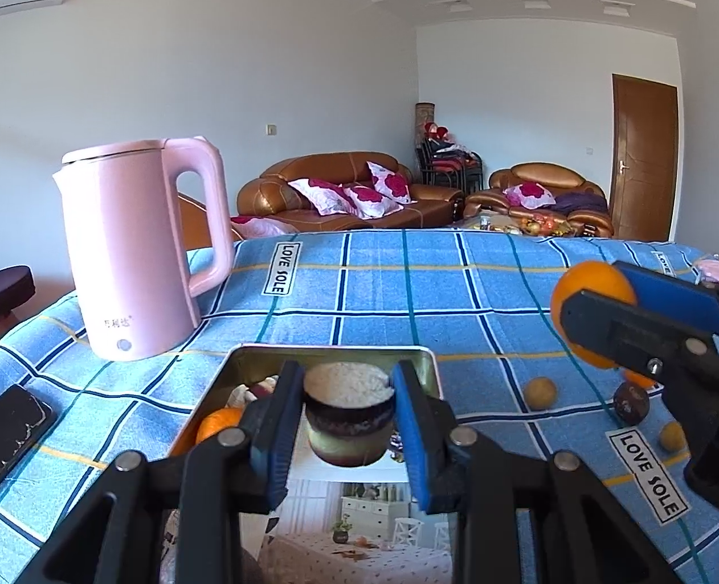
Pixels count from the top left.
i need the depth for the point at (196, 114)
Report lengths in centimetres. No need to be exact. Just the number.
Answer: 199
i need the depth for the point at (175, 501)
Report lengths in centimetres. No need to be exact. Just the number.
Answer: 6
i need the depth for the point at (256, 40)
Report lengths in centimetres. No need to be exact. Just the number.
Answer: 215
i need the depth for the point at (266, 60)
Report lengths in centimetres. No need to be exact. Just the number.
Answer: 229
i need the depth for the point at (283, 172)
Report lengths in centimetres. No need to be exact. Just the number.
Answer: 252
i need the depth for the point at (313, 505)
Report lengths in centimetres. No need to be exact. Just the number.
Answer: 17
